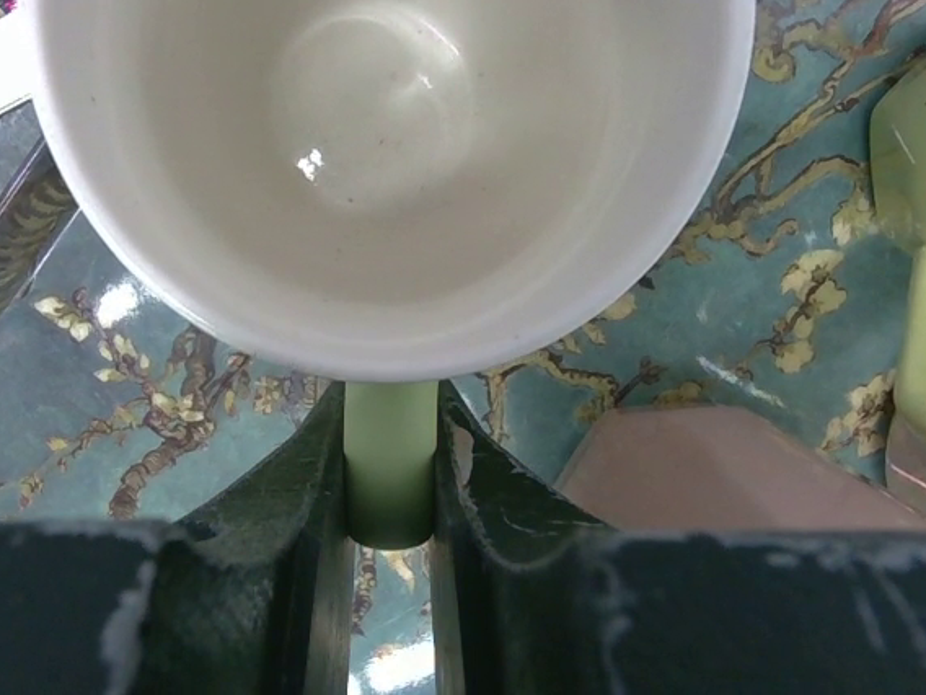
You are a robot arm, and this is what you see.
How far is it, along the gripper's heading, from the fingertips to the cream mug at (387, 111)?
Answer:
3.2 cm
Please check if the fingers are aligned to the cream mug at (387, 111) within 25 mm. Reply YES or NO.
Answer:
NO
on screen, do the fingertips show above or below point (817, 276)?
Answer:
below
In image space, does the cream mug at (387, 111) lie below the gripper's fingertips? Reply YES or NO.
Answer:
NO
